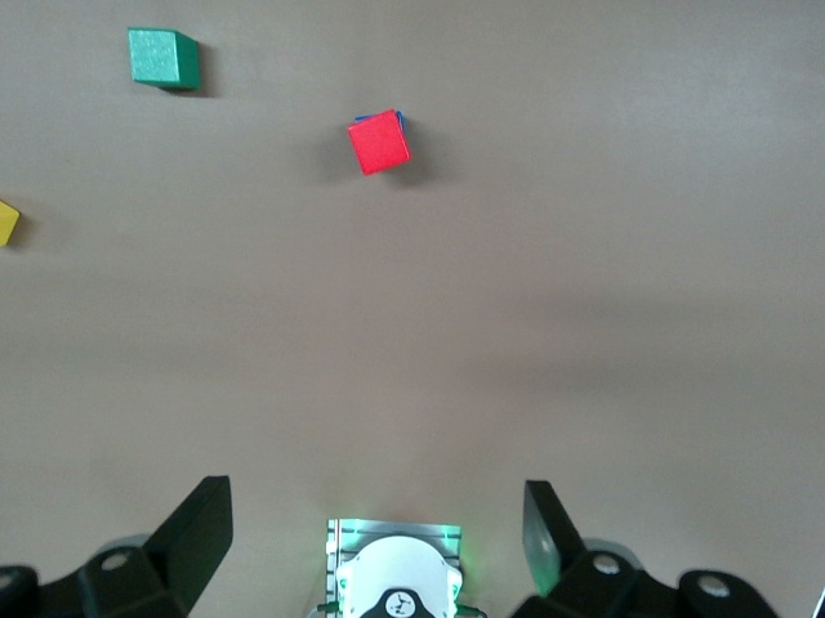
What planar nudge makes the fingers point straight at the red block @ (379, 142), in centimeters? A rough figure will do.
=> Move 2 cm to the left and 19 cm up.
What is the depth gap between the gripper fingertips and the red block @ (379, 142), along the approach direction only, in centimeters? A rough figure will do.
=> 35 cm.
